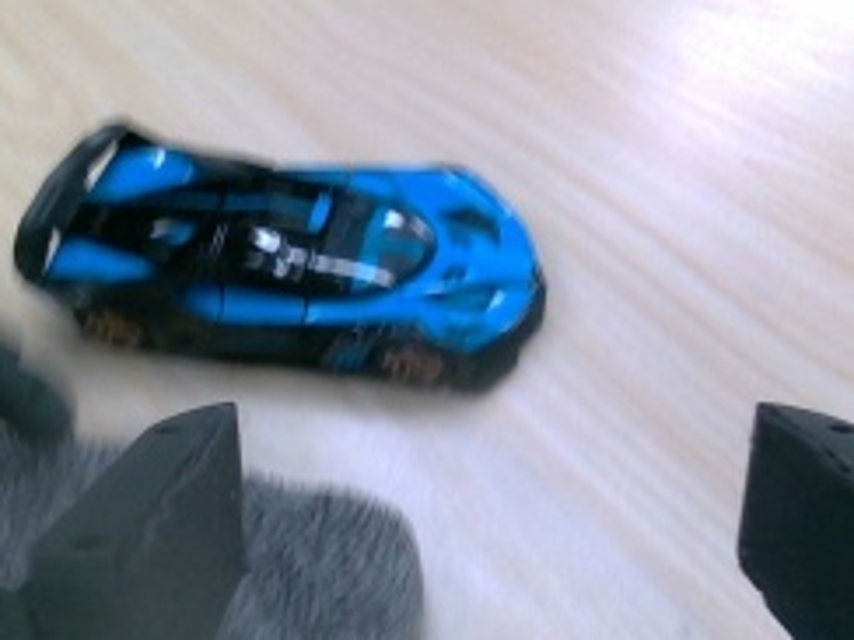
Prompt: Tapping the car at (288,264) on its left edge sends it which way, away from the centre or toward the centre of the image?
Response: toward the centre

Prompt: Sliding the car at (288,264) straight sideways out of the frame, which way is the longer trip, left or right?
Response: right

